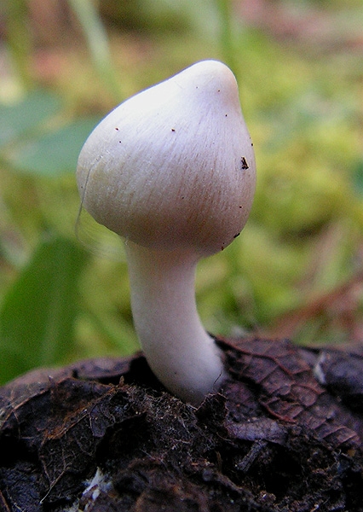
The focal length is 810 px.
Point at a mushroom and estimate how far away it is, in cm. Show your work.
Position in the image: (174, 208)
Opposite edges: (174, 392), (179, 72)
Apparent size = √((179 - 174)² + (392 - 72)²) = 320 px
Physical size ≈ 2.6 cm
Depth = focal length · physical size / apparent size = 810 · 2.6 / 320 = 6.6 cm
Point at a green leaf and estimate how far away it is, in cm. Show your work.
Position in the image: (51, 150)
Opposite edges: (13, 167), (95, 123)
Apparent size = √((95 - 13)² + (167 - 123)²) = 93 px
Physical size ≈ 1.3 cm
Depth = focal length · physical size / apparent size = 810 · 1.3 / 93 = 11.3 cm
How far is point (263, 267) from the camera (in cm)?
13.4
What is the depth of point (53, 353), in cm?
9.5
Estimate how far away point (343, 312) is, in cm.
12.0
